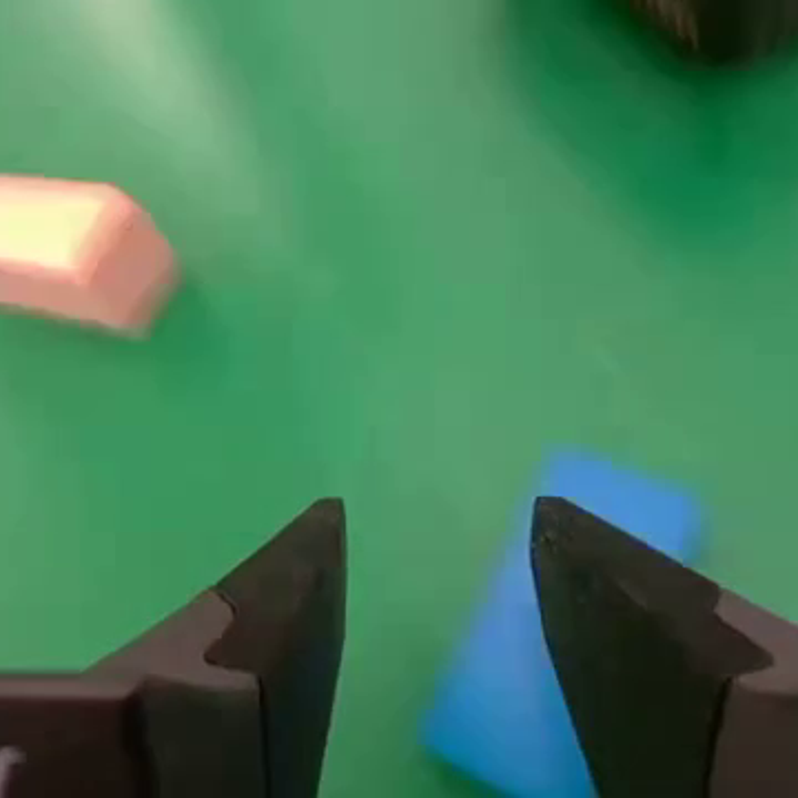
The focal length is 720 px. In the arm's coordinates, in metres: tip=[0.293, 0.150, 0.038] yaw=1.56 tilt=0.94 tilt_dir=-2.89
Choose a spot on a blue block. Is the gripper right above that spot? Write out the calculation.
Blue block: at (499, 730)
Going straight down, the gripper lands at: (478, 582)
Offset right in the image ≈ 0.002 m
Offset up in the image ≈ -0.026 m
Image right, in the arm's axes = (cos(yaw), sin(yaw)) = (cos(1.56), sin(1.56)) = (0.011, 1.000)
Image up, in the arm's axes = (-sin(yaw), cos(yaw)) = (-1.000, 0.011)
Move = offset right × image right + offset up × image up = 0.002 × (0.011, 1.000) + (-0.026) × (-1.000, 0.011) = (0.026, 0.002) m
Goal = tip + move = (0.293, 0.150) + (0.026, 0.002) = (0.319, 0.152) m
Length of the move = √(0.026² + 0.002²) = 0.026 m
Lined up (within 0.02 m)? 0.026 ≥ 0.02, so no
